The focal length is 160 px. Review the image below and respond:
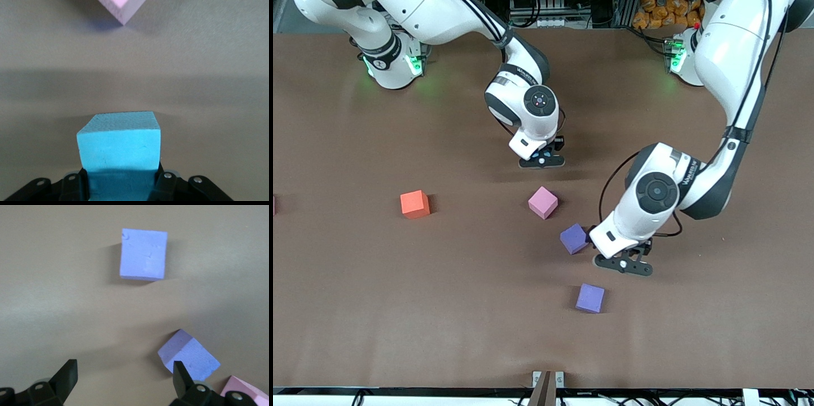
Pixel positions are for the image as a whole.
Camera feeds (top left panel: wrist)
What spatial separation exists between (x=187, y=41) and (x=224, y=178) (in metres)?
0.165

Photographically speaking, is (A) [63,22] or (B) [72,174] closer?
(B) [72,174]

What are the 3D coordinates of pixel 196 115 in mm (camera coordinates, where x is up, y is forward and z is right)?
(-15, 172, 65)

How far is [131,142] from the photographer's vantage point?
0.359 ft

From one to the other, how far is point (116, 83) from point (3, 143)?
145 mm

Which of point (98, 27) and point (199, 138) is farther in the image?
point (199, 138)

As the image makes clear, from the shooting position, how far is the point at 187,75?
0.525 ft

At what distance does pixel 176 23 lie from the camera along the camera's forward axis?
14.7 cm

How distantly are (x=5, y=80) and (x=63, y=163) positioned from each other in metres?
0.107

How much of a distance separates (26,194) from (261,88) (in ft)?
0.711

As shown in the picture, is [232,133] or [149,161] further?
[232,133]

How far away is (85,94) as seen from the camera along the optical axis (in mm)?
163

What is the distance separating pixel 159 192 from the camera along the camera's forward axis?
9.0 cm

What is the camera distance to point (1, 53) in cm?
15.2

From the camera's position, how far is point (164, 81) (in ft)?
0.528

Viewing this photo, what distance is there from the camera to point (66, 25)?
0.478 feet

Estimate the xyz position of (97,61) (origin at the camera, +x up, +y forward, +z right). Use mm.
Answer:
(38, 154, -36)

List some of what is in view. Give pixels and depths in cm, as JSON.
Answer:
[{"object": "light blue block", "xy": [120, 142], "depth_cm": 10.9}]
